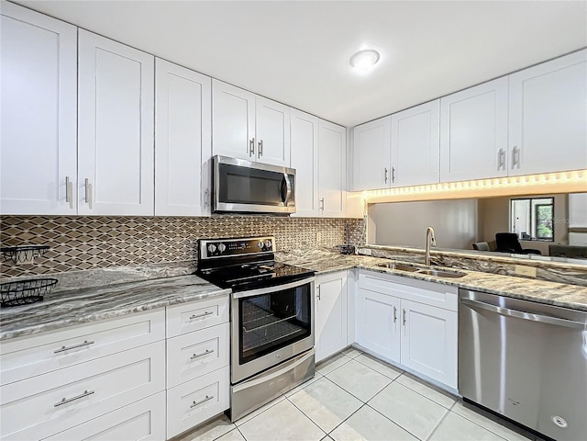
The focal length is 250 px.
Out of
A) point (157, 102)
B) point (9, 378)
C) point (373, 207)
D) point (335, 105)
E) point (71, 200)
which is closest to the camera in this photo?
point (9, 378)

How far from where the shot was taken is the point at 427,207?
2691 millimetres

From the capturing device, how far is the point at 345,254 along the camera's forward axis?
3277 millimetres

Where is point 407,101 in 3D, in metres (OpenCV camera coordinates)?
(1.07, -1.11, 2.38)

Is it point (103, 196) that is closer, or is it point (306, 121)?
point (103, 196)

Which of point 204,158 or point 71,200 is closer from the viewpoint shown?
point 71,200

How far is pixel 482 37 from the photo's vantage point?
153 cm

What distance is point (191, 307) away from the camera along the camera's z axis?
155 centimetres

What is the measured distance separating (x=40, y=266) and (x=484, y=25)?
2975 millimetres

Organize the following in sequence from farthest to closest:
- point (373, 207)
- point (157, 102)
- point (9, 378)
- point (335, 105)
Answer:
point (373, 207), point (335, 105), point (157, 102), point (9, 378)

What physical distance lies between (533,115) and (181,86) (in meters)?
2.52

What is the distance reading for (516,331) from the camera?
1.61m

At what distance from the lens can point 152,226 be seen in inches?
77.7

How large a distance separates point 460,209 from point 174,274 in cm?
263

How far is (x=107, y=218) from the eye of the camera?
1.79 m

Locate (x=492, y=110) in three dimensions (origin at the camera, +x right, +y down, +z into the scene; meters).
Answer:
(1.56, -0.86, 2.00)

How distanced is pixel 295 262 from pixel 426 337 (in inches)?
53.0

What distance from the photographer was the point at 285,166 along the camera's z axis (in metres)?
2.43

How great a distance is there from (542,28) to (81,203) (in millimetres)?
2830

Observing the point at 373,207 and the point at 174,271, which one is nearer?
the point at 174,271

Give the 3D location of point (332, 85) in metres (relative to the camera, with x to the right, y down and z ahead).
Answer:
(0.32, -1.11, 2.10)

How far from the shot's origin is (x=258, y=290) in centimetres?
178

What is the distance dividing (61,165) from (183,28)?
1041 mm
